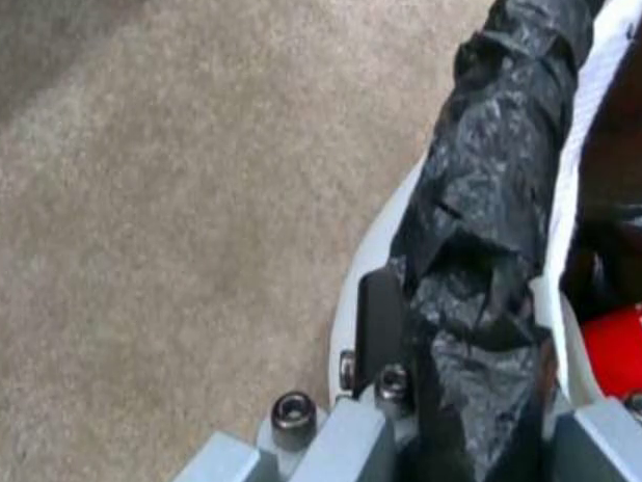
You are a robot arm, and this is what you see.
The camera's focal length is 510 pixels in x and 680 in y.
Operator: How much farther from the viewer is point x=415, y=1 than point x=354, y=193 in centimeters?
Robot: 7.6 cm.
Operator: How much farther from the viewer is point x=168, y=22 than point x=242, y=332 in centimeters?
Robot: 7.2 cm.
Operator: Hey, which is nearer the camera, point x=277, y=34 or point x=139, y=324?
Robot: It's point x=139, y=324.
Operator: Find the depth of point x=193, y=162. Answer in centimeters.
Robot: Close to 41.2 cm.
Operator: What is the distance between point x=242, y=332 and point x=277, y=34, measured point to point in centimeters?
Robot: approx 20.7 cm
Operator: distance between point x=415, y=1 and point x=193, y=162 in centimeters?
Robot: Around 25.0 cm, point to point.
